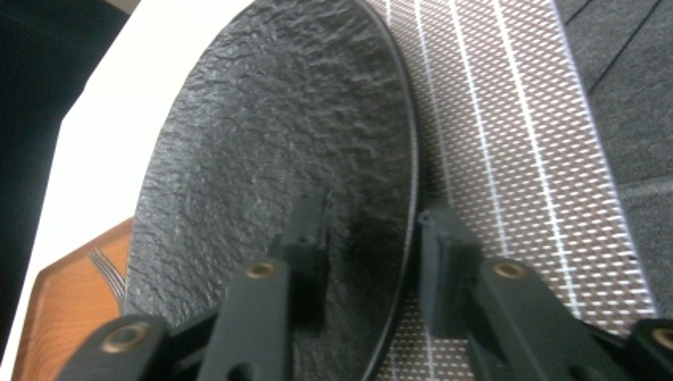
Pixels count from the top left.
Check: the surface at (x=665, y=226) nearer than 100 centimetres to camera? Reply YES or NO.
YES.

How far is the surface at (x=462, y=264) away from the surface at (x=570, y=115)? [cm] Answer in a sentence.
Taking depth into account, the surface at (x=462, y=264) and the surface at (x=570, y=115) are 5.4 centimetres apart.

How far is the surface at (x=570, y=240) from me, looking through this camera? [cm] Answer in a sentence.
The surface at (x=570, y=240) has a depth from the camera of 8.3 centimetres.

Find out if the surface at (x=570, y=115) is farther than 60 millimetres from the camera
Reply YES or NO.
YES.

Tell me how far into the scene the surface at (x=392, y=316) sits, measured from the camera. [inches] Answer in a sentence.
The surface at (x=392, y=316) appears at a camera distance of 2.9 inches.

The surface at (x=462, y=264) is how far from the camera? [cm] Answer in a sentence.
From the viewpoint of this photo, the surface at (x=462, y=264) is 6.6 centimetres away.

